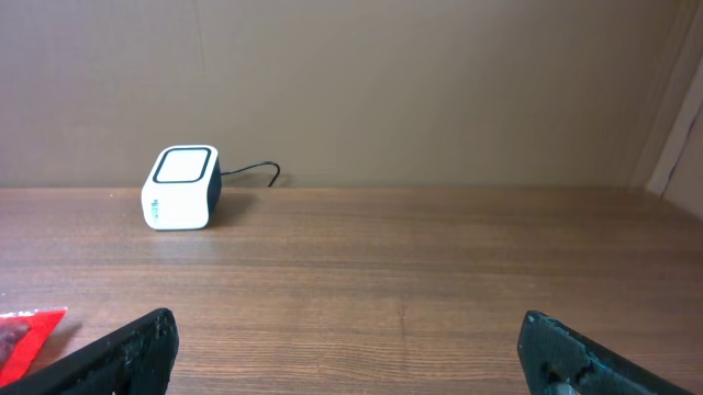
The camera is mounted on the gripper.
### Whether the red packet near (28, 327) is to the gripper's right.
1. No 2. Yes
1.

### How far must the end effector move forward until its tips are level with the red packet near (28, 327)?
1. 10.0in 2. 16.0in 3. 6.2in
3.

